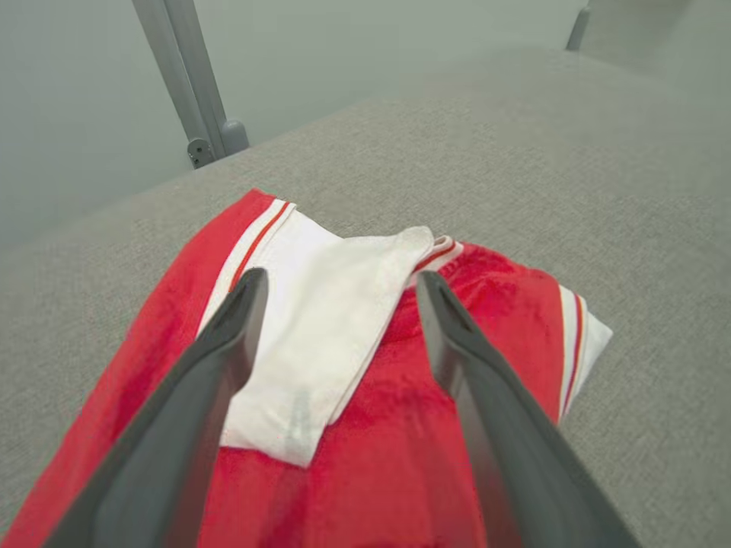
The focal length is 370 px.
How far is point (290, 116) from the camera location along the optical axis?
0.663 metres

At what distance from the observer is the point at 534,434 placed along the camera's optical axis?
64mm

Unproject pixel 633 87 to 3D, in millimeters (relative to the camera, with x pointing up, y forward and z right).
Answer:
(203, 416, 290)

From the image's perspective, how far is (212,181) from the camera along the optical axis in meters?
0.313

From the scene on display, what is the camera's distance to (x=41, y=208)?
0.485 m

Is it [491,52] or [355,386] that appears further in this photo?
[491,52]

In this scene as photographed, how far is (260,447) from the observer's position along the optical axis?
161mm

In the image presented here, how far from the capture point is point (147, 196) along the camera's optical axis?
0.304 meters

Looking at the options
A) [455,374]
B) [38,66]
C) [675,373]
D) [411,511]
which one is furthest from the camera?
[38,66]

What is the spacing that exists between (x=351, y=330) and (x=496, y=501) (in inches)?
4.46

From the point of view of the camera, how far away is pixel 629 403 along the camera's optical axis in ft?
0.653

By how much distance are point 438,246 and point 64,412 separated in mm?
213

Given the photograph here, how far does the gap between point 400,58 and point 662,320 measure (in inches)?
26.68

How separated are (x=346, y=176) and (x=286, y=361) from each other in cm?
18.0

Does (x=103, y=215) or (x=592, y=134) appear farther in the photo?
(x=592, y=134)

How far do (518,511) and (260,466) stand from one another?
5.34 inches

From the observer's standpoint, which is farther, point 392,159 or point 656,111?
point 656,111

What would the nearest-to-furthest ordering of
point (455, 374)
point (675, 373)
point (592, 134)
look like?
1. point (455, 374)
2. point (675, 373)
3. point (592, 134)

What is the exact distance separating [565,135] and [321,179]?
22.3 centimetres

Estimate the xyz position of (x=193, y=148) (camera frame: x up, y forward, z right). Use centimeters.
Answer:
(20.8, 57.9, -28.2)

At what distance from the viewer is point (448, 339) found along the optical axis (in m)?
0.084

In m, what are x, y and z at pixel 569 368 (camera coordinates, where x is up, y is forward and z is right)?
(-0.042, 0.177, 0.091)

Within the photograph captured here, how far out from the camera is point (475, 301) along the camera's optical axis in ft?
0.663
